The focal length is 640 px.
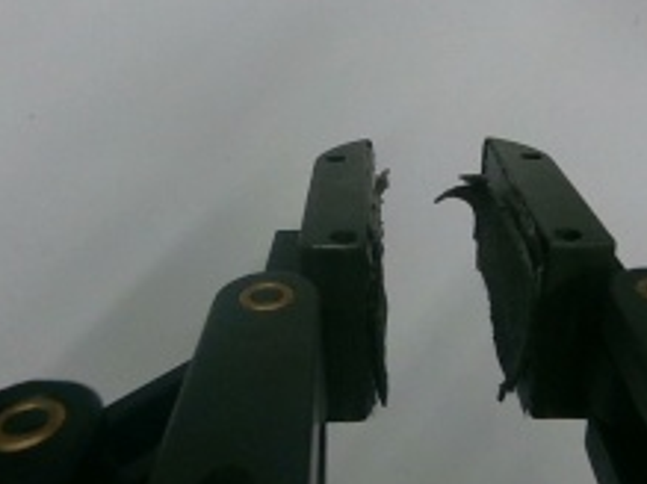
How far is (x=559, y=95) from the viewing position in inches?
6.94

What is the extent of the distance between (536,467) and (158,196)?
4.41 inches

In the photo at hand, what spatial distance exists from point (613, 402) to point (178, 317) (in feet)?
0.34

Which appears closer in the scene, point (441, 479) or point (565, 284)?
point (565, 284)

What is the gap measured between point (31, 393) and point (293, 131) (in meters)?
0.11

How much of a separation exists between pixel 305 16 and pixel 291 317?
0.13 m

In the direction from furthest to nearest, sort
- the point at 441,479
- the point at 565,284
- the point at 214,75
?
the point at 214,75
the point at 441,479
the point at 565,284

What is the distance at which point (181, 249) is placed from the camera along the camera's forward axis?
0.521ft

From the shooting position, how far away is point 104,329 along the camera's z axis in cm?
15.3

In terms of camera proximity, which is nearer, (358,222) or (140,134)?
(358,222)

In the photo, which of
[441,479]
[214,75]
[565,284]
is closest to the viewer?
[565,284]

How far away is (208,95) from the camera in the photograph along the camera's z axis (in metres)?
0.17

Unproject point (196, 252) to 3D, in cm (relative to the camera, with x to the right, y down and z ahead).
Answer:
(-3.0, 0.2, 15.9)

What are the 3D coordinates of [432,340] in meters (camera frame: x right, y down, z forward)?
(0.027, 0.024, 0.157)

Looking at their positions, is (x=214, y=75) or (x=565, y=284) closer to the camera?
(x=565, y=284)

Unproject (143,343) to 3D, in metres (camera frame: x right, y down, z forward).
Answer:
(-0.041, 0.023, 0.153)

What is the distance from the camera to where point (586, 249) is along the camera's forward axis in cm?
7.7

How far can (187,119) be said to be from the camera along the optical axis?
0.549 ft

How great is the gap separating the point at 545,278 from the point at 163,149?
11.3 centimetres

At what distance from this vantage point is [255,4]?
17.7 centimetres

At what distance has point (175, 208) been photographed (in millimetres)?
161

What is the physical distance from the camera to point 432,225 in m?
0.16

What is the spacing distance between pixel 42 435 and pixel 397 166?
0.12 meters
